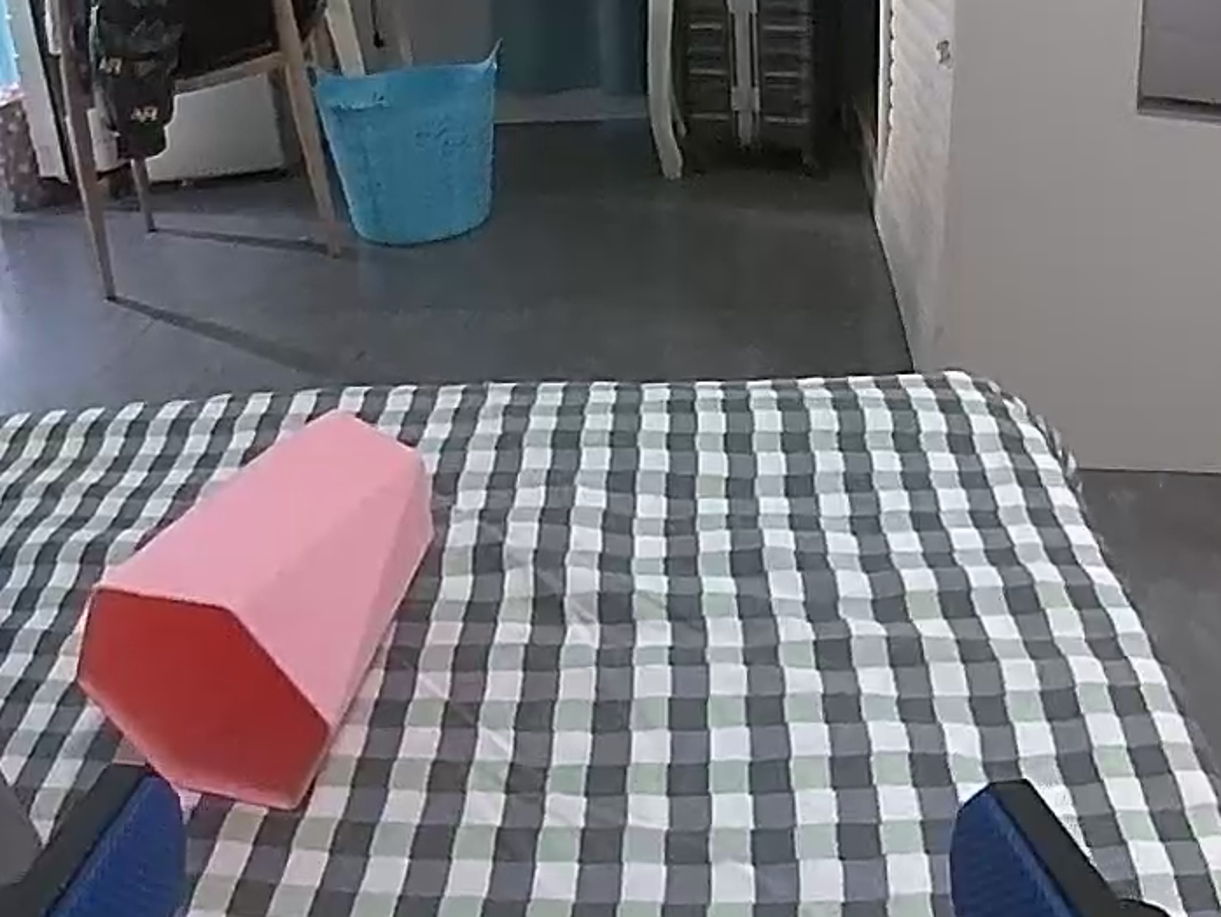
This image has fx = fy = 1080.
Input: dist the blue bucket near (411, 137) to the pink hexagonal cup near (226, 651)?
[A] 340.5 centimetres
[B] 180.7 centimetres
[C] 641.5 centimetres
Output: B
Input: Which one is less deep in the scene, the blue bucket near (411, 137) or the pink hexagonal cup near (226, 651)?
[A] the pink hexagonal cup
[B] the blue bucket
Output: A
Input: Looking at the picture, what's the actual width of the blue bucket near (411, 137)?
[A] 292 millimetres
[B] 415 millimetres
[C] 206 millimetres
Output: A
